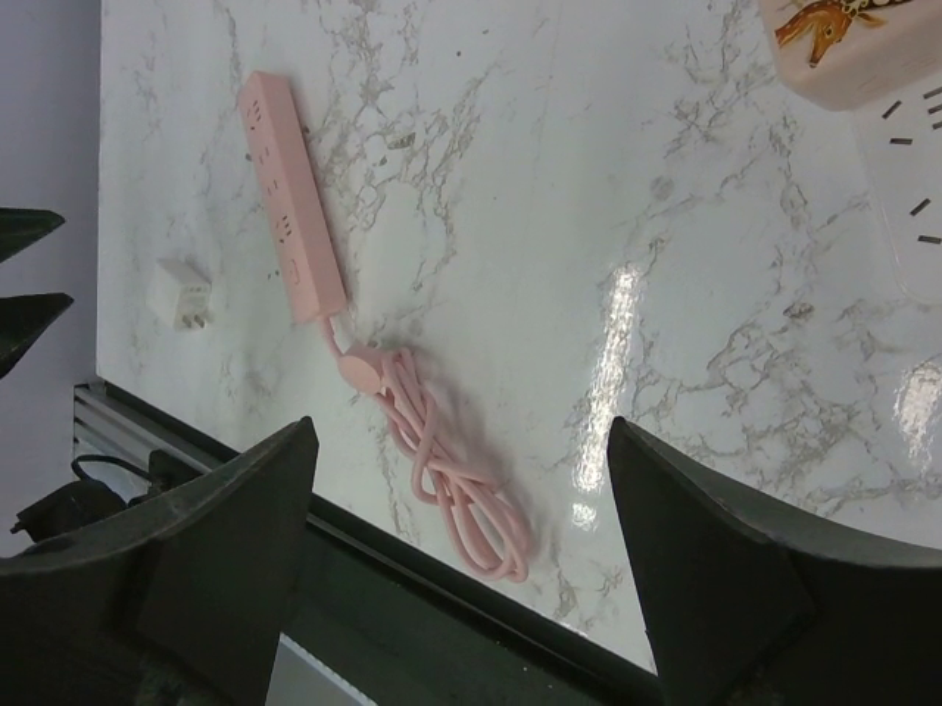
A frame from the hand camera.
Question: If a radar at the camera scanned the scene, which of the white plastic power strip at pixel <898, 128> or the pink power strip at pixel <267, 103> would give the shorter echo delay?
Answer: the white plastic power strip

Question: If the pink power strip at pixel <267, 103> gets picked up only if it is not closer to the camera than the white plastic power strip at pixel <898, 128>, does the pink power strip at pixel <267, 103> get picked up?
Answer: yes

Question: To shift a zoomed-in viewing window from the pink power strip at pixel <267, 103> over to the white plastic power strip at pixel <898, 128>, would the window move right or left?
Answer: right

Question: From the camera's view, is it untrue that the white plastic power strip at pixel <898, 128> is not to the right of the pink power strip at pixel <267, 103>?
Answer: yes

